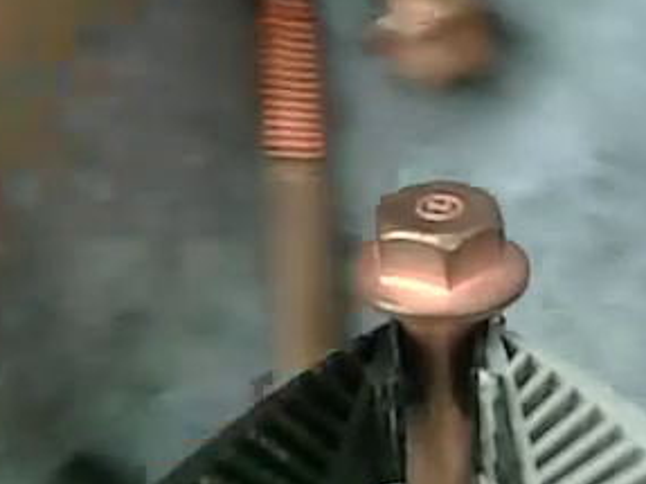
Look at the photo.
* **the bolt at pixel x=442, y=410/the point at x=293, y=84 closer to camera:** the bolt at pixel x=442, y=410
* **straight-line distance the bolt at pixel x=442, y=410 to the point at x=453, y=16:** 57 millimetres
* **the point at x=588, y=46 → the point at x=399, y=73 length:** 30 millimetres
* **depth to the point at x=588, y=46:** 150 millimetres
